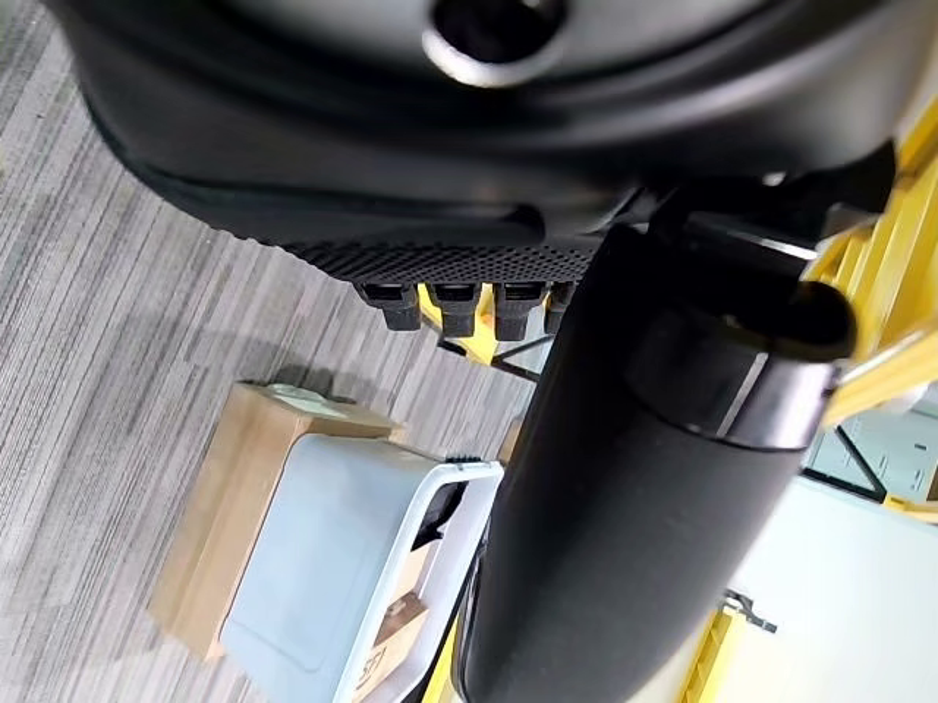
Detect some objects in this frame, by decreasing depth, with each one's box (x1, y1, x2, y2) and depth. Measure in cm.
1. brown cardboard box: [353, 593, 428, 703]; 90.1 cm
2. brown cardboard box: [148, 384, 394, 659]; 82.6 cm

